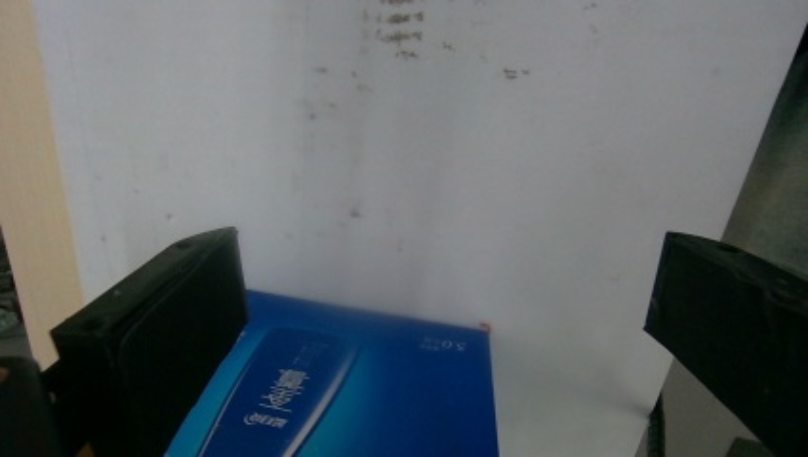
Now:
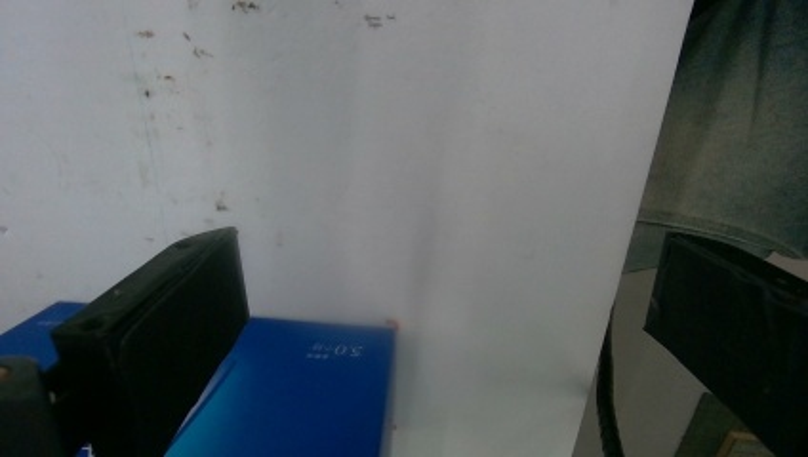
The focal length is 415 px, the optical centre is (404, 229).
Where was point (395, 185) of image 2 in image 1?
[507, 208]
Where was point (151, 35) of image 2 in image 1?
[325, 71]
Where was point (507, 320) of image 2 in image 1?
[588, 333]
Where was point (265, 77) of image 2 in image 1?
[413, 111]
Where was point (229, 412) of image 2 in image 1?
[369, 384]
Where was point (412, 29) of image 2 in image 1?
[542, 82]
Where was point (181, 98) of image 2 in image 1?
[340, 122]
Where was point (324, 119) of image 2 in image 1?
[456, 148]
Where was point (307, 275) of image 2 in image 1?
[419, 278]
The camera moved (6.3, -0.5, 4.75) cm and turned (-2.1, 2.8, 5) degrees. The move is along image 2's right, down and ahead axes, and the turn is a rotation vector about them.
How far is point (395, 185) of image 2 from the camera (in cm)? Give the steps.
Same point in image 1: (507, 208)
Lens distortion: small
Corrected for the turn = (507, 208) rotated by (2.1, -2.8, -5) degrees = (483, 185)
Disparity in x = 483 − 395 = 88 px
Pixels from centre = 483 − 404 = 79 px
Depth = (focal length × move right − pixels from centre × move ahead) ÷ disparity = (415 × 6.3 − 79 × 4.75) ÷ 88 = (2614.5 − 375.25) ÷ 88 = 2239.25 ÷ 88 = 25.4 cm
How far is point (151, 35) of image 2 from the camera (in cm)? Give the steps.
Same point in image 1: (325, 71)
Lens distortion: small
Corrected for the turn = (325, 71) rotated by (2.1, -2.8, -5) degrees = (288, 60)
Disparity in x = 288 − 151 = 137 px
Pixels from centre = 288 − 404 = -116 px
Depth = (focal length × move right − pixels from centre × move ahead) ÷ disparity = (415 × 6.3 − (-116) × 4.75) ÷ 137 = (2614.5 − (-551)) ÷ 137 = 3165.5 ÷ 137 = 23.1 cm
